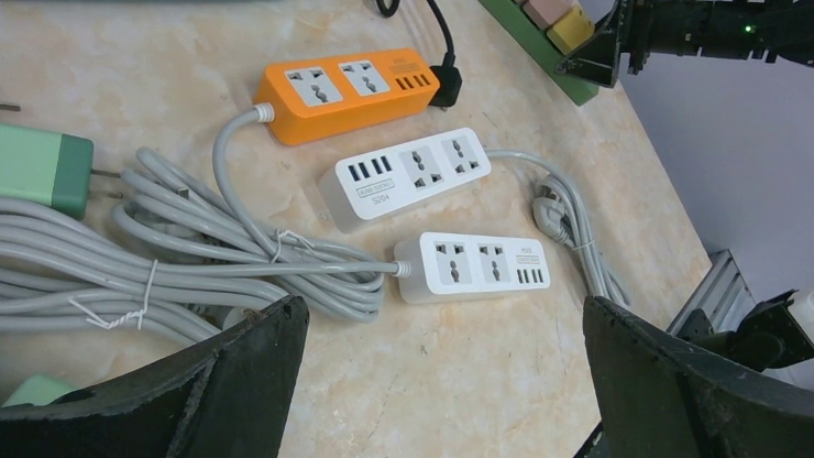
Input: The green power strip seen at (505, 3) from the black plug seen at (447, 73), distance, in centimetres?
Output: 20.1
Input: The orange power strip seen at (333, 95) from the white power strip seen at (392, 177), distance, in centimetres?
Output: 7.4
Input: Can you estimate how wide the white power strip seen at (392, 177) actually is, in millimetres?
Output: 49
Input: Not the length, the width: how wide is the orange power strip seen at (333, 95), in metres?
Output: 0.057
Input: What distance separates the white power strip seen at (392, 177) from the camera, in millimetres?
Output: 367
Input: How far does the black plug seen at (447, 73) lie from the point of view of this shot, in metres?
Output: 0.447
